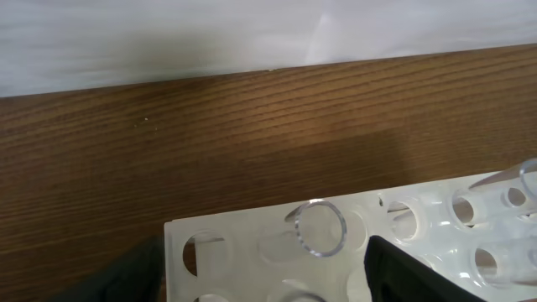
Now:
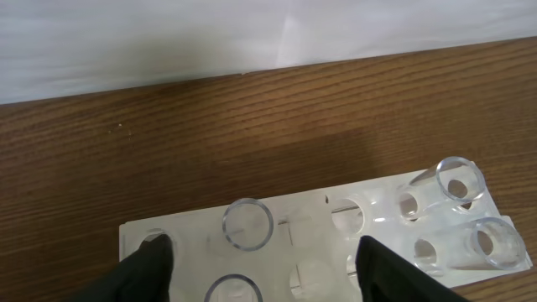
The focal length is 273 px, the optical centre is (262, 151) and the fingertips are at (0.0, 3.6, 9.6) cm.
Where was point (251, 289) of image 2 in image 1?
[308, 298]
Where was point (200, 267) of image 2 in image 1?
[253, 272]
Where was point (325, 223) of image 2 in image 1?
[379, 227]
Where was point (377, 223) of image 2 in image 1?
[432, 229]
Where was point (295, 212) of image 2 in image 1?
[348, 215]
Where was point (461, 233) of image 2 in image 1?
[525, 244]
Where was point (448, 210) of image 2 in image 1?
[509, 219]
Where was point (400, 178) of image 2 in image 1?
[455, 181]
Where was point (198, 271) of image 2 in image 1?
[251, 277]
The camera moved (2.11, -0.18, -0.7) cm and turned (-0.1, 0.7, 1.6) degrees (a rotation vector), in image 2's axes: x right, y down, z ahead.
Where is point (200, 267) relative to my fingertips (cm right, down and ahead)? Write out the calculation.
Same point in image 1: (253, 272)
Lens distortion: small
Without the rotation = (253, 272) rotated by (0.1, -0.7, -1.6) degrees = (253, 272)
Shift in x = 253 - 200 = 53 px
Pixels from centre = 253 - 262 = -9 px
Depth = (focal length * move right - pixels from centre * move ahead) / shift = (273 * 2.11 - (-9) * (-0.7)) / 53 = (576.03 - 6.3) / 53 = 569.73 / 53 = 10.7 cm
Right of the camera = (x - centre x) * depth / focal length = (200 - 262) * 10.7 / 273 = -2.4 cm
Down from the camera = (y - centre y) * depth / focal length = (267 - 151) * 10.7 / 273 = 4.5 cm
From the fingertips = (right, down, depth) - fingertips = (-2.4, 4.5, 10.7) - (0.0, 3.6, 9.6) = (-2.4, 0.9, 1.1) cm
Between the fingers? maybe
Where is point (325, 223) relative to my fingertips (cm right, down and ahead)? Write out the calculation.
Same point in image 1: (379, 227)
Lens distortion: small
Without the rotation = (379, 227) rotated by (0.1, -0.7, -1.6) degrees = (377, 223)
Shift in x = 377 - 325 = 52 px
Pixels from centre = 377 - 262 = 115 px
Depth = (focal length * move right - pixels from centre * move ahead) / shift = (273 * 2.11 - 115 * (-0.7)) / 52 = (576.03 - (-80.5)) / 52 = 656.53 / 52 = 12.6 cm
Right of the camera = (x - centre x) * depth / focal length = (325 - 262) * 12.6 / 273 = 2.9 cm
Down from the camera = (y - centre y) * depth / focal length = (223 - 151) * 12.6 / 273 = 3.3 cm
From the fingertips = (right, down, depth) - fingertips = (2.9, 3.3, 12.6) - (0.0, 3.6, 9.6) = (2.9, -0.3, 3.0) cm
Between the fingers? no
